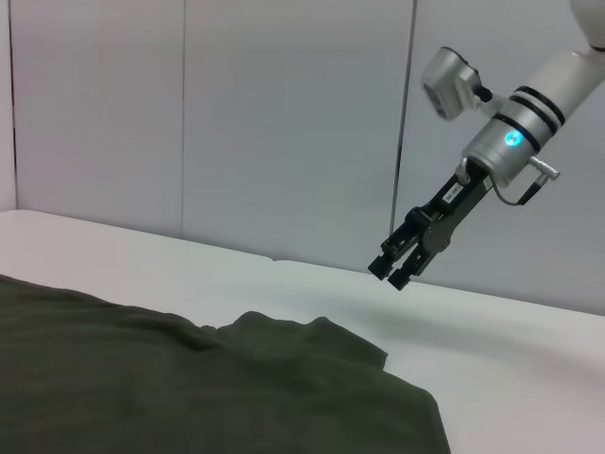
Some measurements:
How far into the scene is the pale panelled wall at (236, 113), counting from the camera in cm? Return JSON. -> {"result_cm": 90.8}
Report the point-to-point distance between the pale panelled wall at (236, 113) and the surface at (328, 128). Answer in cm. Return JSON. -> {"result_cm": 15.5}
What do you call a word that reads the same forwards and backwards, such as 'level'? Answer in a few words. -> A palindrome
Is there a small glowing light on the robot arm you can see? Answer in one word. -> Yes
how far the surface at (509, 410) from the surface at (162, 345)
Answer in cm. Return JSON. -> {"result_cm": 32.4}
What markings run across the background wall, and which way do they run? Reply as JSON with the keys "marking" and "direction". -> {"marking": "thin dark seams", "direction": "vertical"}
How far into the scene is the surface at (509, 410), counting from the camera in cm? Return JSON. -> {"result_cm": 49.4}
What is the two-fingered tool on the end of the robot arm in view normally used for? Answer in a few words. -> Gripping and picking up objects
